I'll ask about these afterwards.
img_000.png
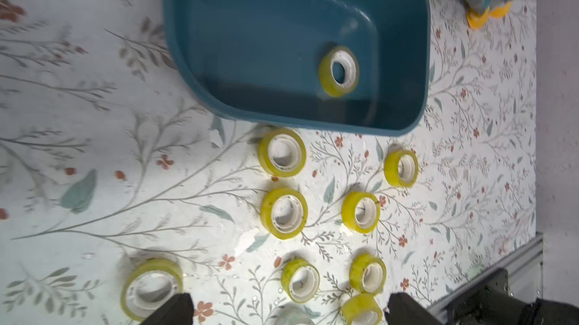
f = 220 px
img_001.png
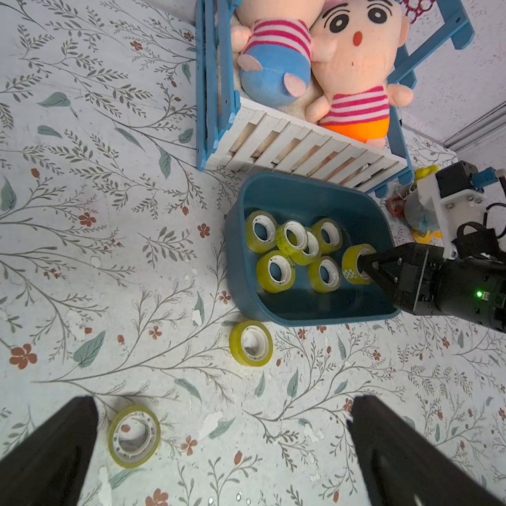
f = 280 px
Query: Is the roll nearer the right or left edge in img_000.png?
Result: Left
